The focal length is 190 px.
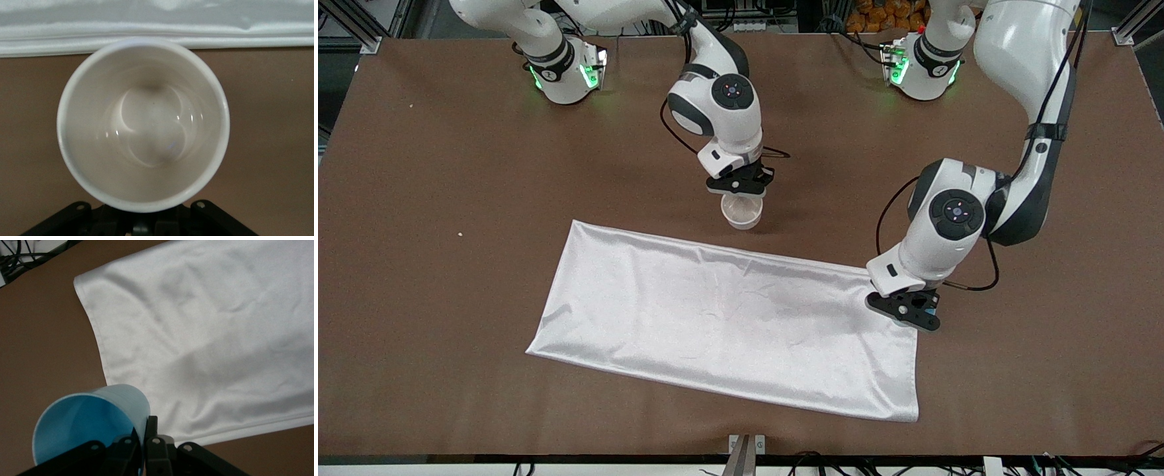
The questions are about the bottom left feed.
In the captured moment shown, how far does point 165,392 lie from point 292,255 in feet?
0.996

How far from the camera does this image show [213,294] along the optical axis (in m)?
0.319

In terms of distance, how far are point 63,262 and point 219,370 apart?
34.8cm

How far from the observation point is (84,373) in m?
0.358

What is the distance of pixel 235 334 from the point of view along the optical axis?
12.47 inches

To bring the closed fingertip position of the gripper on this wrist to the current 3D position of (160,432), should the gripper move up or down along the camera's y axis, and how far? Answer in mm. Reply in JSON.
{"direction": "down", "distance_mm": 66}

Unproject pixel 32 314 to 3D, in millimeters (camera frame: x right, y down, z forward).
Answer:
(-246, -89, 368)

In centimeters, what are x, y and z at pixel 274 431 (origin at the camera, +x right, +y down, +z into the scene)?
(19.4, 12.0, 31.4)

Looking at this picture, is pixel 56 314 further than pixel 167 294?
Yes

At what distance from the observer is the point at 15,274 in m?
0.372

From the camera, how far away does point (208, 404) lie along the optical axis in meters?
0.323

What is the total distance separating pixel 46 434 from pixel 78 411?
3.7 centimetres

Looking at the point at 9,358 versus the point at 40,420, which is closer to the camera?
the point at 40,420

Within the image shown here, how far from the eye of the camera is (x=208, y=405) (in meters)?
0.323

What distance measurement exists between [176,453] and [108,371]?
262 millimetres

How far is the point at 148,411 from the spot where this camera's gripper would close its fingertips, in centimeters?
2.4

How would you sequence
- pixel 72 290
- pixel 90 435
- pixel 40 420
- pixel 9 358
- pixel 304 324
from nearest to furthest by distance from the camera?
pixel 40 420, pixel 90 435, pixel 304 324, pixel 72 290, pixel 9 358

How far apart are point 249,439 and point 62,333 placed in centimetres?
39.0

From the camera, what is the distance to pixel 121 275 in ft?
1.102

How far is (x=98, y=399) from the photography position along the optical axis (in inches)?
7.54

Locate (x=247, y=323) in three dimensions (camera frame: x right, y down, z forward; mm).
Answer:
(148, -62, 313)

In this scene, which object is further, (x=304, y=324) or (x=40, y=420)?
(x=304, y=324)

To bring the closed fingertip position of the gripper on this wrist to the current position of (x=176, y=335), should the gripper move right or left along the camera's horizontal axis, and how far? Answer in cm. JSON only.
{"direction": "right", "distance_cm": 4.2}

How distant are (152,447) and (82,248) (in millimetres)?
376

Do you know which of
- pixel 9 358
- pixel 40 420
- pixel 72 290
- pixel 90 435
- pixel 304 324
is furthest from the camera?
pixel 9 358

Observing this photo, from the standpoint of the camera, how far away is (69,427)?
0.510 ft

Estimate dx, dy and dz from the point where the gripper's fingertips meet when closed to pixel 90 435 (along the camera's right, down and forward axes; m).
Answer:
(-0.052, 0.007, 0.009)
